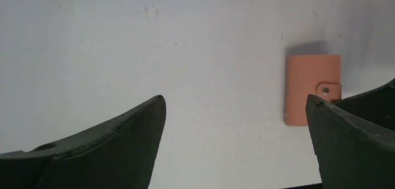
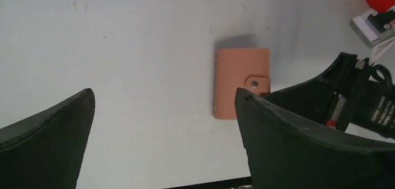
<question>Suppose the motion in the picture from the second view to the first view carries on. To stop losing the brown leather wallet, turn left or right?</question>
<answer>right</answer>
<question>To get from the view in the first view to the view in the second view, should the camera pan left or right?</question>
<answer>right</answer>
